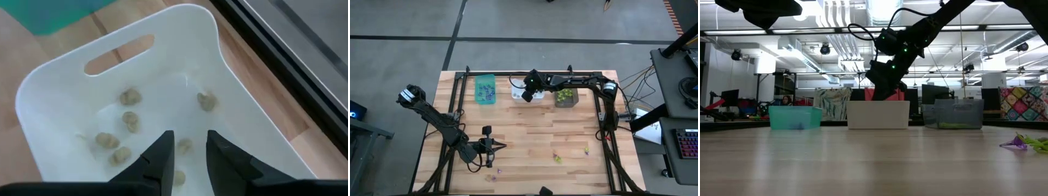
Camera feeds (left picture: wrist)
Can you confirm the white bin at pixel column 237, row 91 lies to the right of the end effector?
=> yes
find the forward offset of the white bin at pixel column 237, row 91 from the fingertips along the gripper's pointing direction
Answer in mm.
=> Still 55 mm.
